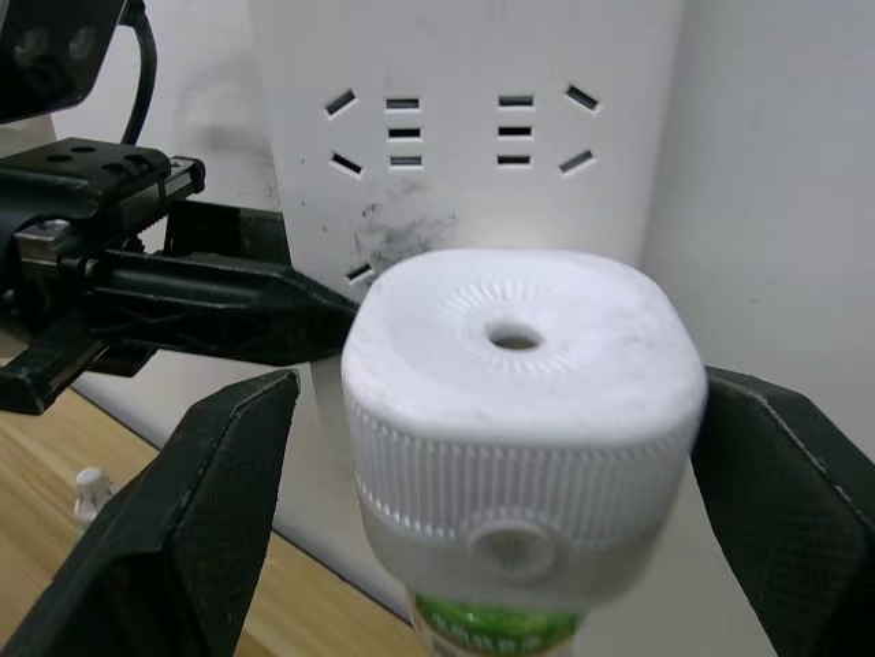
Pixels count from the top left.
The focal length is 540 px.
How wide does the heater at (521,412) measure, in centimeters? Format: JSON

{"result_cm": 5.0}

